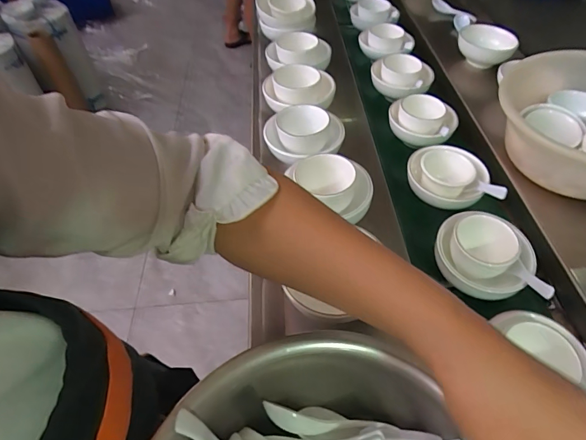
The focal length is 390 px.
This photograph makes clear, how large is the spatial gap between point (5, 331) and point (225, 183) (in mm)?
135

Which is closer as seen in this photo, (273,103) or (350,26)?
(273,103)

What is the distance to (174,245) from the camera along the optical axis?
0.275 metres

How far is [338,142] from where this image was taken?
1.804ft

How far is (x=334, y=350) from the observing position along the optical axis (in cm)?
30.7

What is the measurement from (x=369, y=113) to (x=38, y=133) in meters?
0.652

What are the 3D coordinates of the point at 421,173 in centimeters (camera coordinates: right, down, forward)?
(19.0, -6.9, 55.6)

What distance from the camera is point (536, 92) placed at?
0.589 meters

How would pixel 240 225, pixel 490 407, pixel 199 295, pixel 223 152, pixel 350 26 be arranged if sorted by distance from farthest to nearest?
1. pixel 199 295
2. pixel 350 26
3. pixel 223 152
4. pixel 240 225
5. pixel 490 407

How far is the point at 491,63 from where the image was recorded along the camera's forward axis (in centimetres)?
78.6

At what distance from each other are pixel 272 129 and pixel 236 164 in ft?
1.030

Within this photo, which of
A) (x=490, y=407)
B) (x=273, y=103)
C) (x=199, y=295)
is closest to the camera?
(x=490, y=407)

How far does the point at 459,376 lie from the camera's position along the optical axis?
7.07 inches

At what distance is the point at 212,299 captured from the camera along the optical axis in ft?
4.826

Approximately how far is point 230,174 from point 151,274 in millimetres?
1370

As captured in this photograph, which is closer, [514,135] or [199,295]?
[514,135]

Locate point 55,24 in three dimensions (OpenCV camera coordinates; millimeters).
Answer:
(-1033, -857, 1854)

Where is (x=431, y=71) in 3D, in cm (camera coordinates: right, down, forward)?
(27.5, -29.2, 74.4)

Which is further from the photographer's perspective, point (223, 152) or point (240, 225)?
point (223, 152)

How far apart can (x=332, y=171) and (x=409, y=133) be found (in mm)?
206

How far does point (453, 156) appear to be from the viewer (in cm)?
54.9

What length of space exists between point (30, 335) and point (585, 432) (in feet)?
0.840

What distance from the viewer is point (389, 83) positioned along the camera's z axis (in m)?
0.730
